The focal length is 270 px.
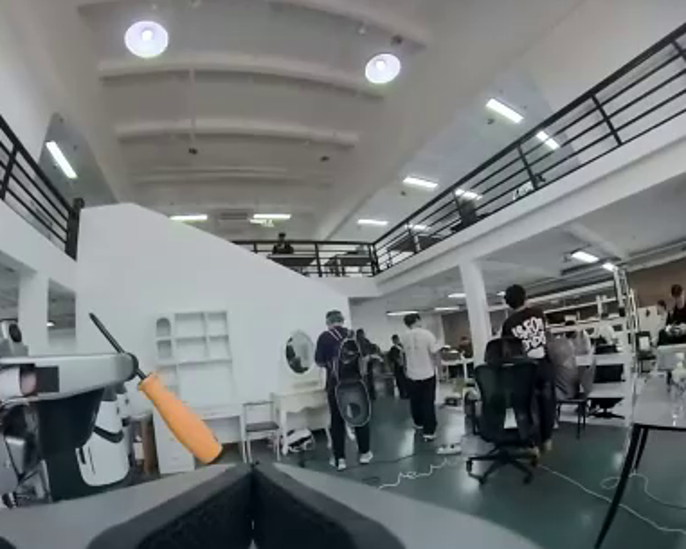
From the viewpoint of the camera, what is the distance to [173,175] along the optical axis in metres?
5.937

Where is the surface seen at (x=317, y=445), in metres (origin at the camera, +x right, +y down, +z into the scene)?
(-0.211, 2.095, 2.959)

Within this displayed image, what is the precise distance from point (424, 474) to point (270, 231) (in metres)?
8.186

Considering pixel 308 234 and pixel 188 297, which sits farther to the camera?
pixel 308 234

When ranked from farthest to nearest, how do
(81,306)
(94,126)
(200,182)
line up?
(200,182)
(94,126)
(81,306)

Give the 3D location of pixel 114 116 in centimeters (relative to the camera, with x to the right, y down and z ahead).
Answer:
(-418.8, -350.0, 397.2)

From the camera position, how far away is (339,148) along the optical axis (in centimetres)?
705.2

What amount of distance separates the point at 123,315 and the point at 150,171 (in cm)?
473.2

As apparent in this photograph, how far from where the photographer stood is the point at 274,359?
3.347 m

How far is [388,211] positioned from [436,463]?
796.2cm

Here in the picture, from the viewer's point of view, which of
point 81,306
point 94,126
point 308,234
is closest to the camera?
point 81,306

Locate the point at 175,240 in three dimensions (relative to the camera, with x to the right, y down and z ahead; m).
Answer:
(-2.173, -0.543, 3.187)

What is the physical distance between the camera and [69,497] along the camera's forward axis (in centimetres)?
93.0

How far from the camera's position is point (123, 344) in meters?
2.463

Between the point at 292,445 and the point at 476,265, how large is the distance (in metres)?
3.695

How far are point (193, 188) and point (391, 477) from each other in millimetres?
7644

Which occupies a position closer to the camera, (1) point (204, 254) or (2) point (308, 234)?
(1) point (204, 254)

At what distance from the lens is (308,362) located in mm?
3614

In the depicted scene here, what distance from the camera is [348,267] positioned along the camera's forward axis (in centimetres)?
670.0

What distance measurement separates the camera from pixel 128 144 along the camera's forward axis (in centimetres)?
465.3

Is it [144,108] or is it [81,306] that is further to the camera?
[144,108]

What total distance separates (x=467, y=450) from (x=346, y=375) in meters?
1.501

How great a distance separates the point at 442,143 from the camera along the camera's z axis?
6633mm
